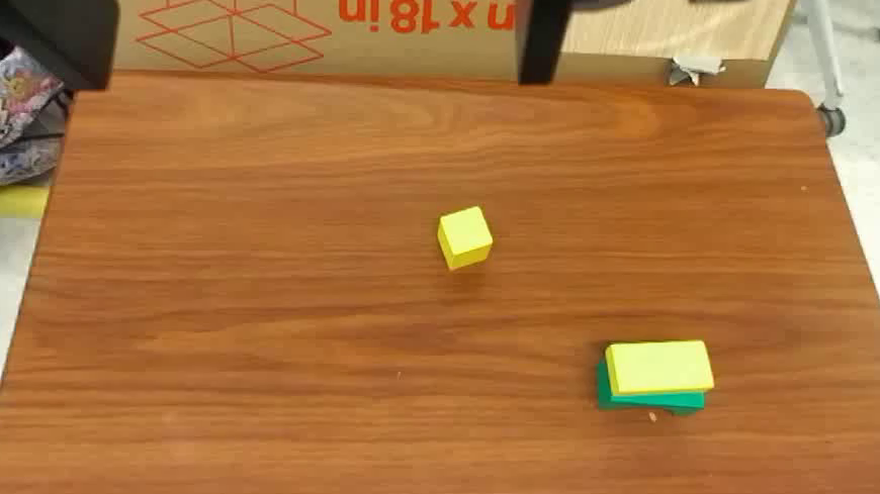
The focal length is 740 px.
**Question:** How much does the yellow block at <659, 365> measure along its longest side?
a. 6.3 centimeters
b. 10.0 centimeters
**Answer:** a.

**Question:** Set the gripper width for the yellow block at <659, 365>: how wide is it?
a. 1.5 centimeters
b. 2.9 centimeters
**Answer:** b.

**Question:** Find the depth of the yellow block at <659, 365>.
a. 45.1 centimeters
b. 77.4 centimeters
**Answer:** a.

